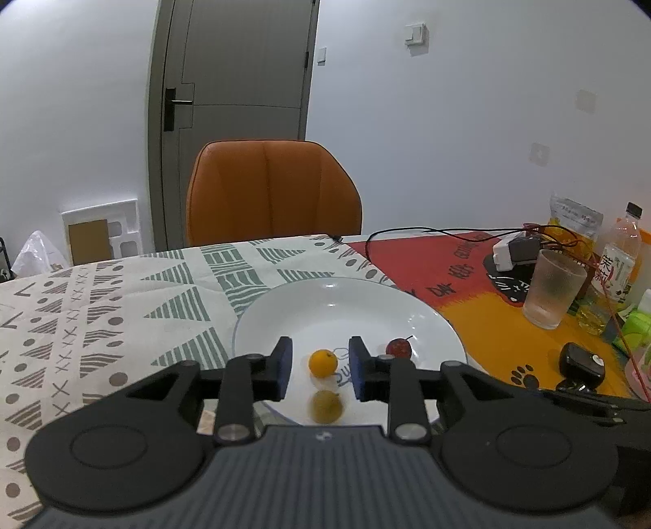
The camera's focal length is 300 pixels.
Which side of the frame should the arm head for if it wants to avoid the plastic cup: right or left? left
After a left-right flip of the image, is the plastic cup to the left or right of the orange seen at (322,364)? left
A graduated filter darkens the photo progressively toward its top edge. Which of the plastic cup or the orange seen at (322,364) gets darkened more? the plastic cup
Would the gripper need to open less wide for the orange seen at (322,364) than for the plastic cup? yes
